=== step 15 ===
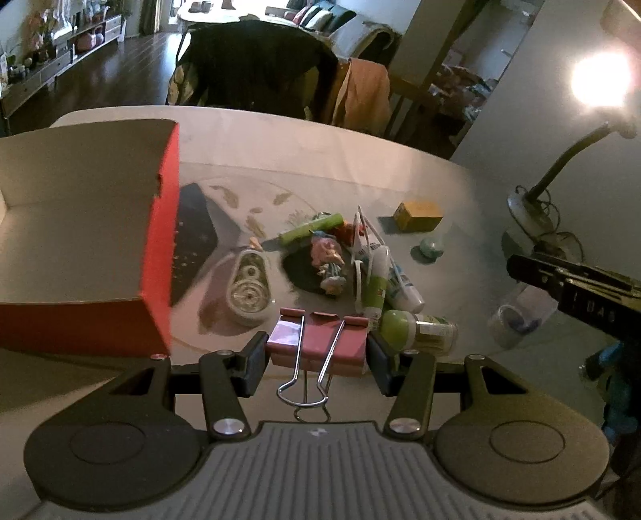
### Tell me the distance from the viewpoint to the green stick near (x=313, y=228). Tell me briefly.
The green stick near (x=313, y=228) has a depth from the camera of 33.8 cm.

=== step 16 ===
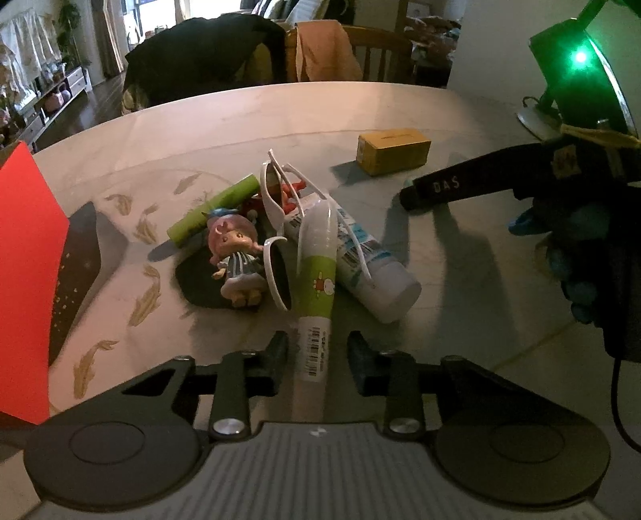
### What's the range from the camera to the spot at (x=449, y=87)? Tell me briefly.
The camera is separated from the spot at (x=449, y=87) by 91.0 cm.

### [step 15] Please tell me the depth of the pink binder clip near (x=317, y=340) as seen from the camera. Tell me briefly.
The camera is separated from the pink binder clip near (x=317, y=340) by 14.2 cm.

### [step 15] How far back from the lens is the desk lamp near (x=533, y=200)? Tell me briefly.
The camera is separated from the desk lamp near (x=533, y=200) by 61.2 cm.

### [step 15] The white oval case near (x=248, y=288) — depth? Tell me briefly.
The white oval case near (x=248, y=288) lies at roughly 28.1 cm from the camera.

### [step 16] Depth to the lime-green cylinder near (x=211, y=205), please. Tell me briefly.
The z-distance from the camera to the lime-green cylinder near (x=211, y=205) is 20.5 cm.

